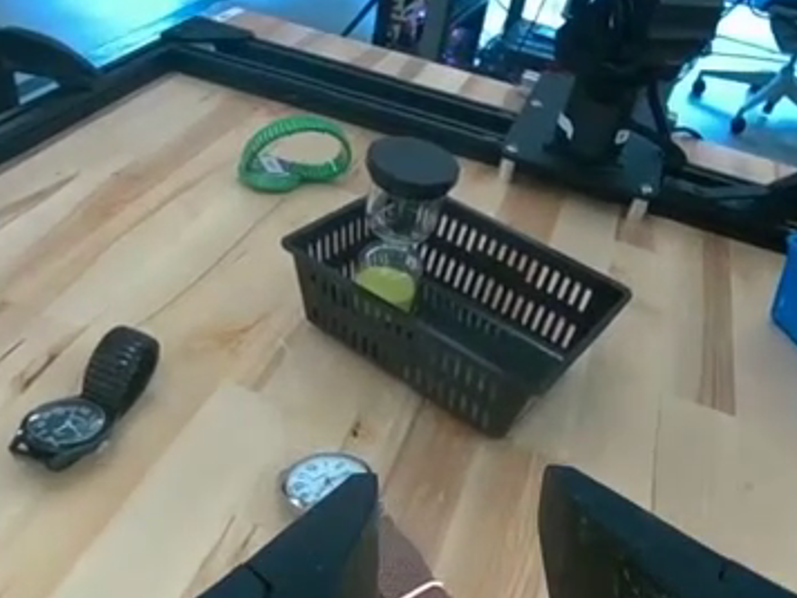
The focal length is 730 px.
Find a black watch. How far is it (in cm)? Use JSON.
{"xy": [66, 428], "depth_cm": 30.8}
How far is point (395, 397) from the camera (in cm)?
37.8
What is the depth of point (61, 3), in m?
3.023
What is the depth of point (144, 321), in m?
0.390
